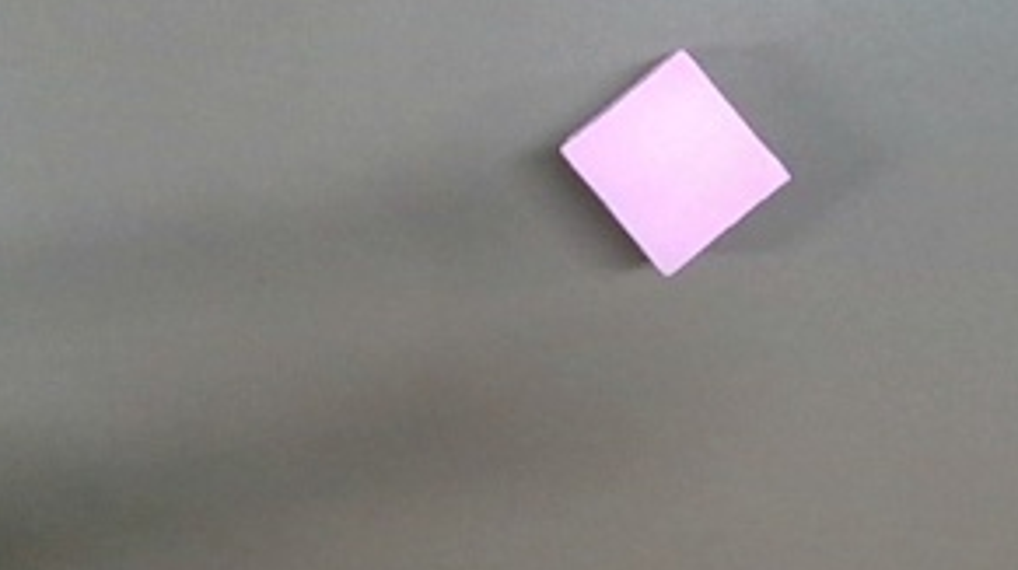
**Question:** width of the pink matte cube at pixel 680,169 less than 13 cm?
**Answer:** Yes

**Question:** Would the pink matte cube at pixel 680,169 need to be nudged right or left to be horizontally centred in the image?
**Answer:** Left

